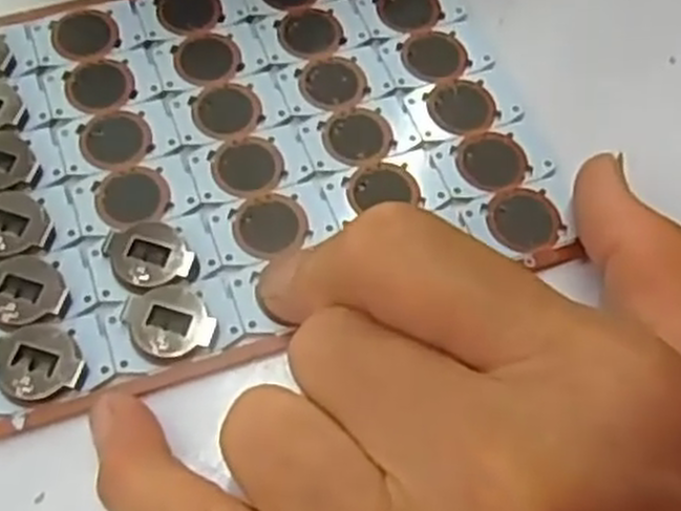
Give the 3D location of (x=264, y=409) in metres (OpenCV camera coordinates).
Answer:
(-0.014, 0.029, 0.156)

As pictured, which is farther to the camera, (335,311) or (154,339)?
(154,339)

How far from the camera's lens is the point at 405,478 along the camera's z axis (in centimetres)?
13.4

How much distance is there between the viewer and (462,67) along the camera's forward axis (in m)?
0.230

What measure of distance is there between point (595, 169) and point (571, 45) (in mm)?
54

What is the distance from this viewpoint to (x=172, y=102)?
0.216 metres

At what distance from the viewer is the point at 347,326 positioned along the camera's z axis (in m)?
0.157

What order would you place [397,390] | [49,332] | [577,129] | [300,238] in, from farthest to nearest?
1. [577,129]
2. [300,238]
3. [49,332]
4. [397,390]

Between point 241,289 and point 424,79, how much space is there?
0.080m

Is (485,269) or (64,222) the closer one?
(485,269)

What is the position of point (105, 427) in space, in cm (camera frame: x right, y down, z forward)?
(-4.8, 3.5, 16.9)

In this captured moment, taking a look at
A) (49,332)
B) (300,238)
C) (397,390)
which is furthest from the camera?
(300,238)

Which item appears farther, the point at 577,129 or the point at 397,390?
the point at 577,129

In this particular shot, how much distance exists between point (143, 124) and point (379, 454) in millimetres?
115

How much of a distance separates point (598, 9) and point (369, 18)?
0.230 feet

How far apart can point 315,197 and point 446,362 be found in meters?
0.076

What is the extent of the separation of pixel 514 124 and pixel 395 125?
0.105 ft

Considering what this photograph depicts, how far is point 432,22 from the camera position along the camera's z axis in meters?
0.237

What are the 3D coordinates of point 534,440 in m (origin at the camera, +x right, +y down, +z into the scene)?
(0.028, 0.027, 0.126)

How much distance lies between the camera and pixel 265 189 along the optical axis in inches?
8.17

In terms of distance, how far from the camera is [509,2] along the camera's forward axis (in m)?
0.246

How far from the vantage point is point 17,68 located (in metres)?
0.215

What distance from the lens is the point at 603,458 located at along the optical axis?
12.4cm
